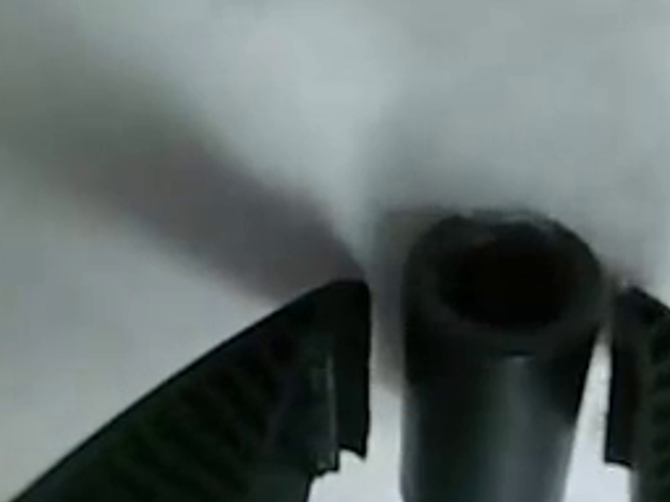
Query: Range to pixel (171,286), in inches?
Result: 5.8
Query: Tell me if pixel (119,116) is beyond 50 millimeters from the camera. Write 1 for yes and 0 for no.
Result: 1
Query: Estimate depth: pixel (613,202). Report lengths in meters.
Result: 0.131
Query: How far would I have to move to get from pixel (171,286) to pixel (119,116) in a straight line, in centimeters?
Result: 2.6
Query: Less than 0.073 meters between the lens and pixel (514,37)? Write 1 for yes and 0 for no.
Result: 0
